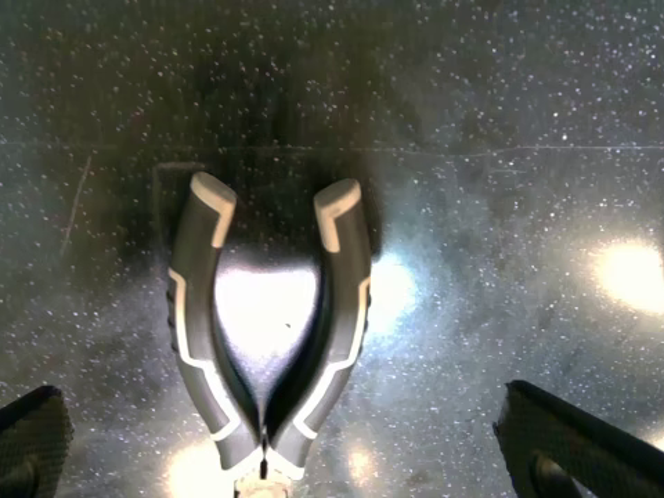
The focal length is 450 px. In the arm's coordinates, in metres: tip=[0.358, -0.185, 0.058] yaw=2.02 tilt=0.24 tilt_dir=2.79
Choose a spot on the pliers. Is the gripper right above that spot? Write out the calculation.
Pliers: pixel (201, 313)
Going straight down, the gripper lands at: (258, 320)
Offset right in the image ≈ -0.017 m
Offset up in the image ≈ 0.011 m
Image right, in the arm's axes = (cos(yaw), sin(yaw)) = (cos(2.02), sin(2.02)) = (-0.434, 0.901)
Image up, in the arm's axes = (-sin(yaw), cos(yaw)) = (-0.901, -0.434)
Move = offset right × image right + offset up × image up = -0.017 × (-0.434, 0.901) + 0.011 × (-0.901, -0.434) = (-0.003, -0.020) m
Goal = tip + move = (0.358, -0.185) + (-0.003, -0.020) = (0.355, -0.205) m
Distance to move = √((-0.003)² + (-0.020)²) = 0.02022 m
Lined up (within 0.02 m)? 0.02022 ≥ 0.02, so no
